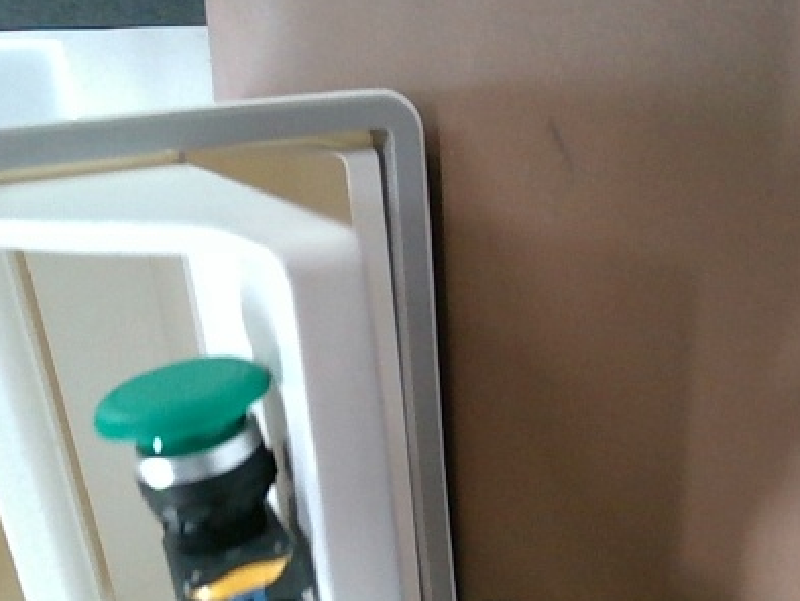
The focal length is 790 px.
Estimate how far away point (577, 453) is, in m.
0.228
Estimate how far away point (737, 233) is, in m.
0.155
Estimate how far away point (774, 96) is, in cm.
14.1
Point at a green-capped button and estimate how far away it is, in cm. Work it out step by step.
Location: (180, 408)
Edge pixels: (98, 432), (267, 384)
Size in the image = sqrt((267 - 98)^2 + (432 - 384)^2) = 176 px
Physical size ≈ 3.7 cm
Depth = focal length * physical size / size in the image = 790 * 3.7 / 176 = 16.6 cm
